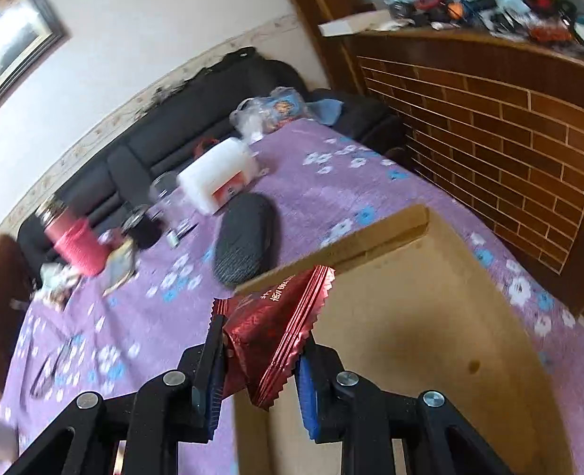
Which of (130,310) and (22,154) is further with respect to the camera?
(22,154)

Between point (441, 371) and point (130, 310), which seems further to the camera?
point (130, 310)

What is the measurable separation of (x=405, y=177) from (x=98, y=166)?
1436mm

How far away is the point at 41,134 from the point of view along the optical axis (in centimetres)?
110.2

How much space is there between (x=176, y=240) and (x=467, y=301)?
1.379 feet

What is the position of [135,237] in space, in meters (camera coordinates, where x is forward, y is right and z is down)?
(0.468, -0.281, -0.001)

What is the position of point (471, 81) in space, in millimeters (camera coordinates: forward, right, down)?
(582, 494, -412)

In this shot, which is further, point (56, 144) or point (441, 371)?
point (56, 144)

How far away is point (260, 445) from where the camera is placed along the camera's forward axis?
17.9cm

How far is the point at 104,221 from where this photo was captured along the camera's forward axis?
4.202 feet

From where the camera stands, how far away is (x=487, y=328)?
184 mm

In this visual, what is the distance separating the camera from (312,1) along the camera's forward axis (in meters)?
1.10

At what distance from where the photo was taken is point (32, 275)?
47.54 inches

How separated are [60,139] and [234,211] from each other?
1.55m

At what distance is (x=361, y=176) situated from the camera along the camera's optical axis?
1.211 feet

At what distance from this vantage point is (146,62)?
119.8 cm

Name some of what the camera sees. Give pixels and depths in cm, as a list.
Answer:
- brick-patterned wooden cabinet (496, 148): 64.4 cm
- dark red foil packet (275, 337): 9.7 cm

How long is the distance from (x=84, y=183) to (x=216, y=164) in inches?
48.81
